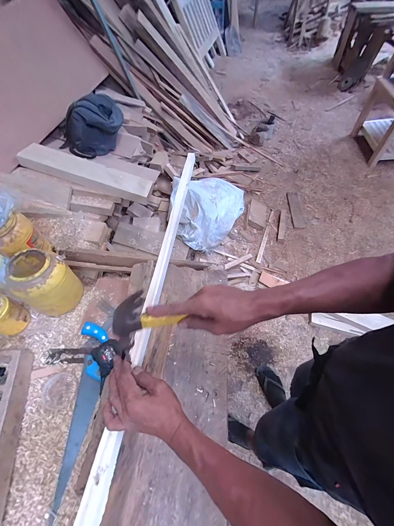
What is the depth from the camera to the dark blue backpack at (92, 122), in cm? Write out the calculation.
Edge pixels: (91, 92), (91, 159)
Actual size parallel to the image plane ~ 35.9 cm
Size in pixels = 159 - 92 = 67 px
Focal length ~ 220 px
Depth = focal length * actual size / size in pixels = 220 * 35.9 / 67 = 117.9 cm
